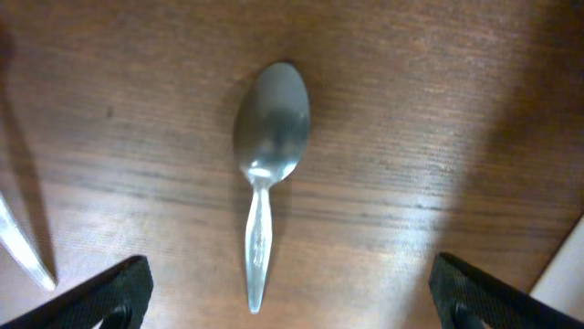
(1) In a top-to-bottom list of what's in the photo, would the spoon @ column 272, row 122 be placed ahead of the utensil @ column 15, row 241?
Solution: Yes
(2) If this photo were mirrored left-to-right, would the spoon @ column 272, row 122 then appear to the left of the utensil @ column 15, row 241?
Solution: Yes
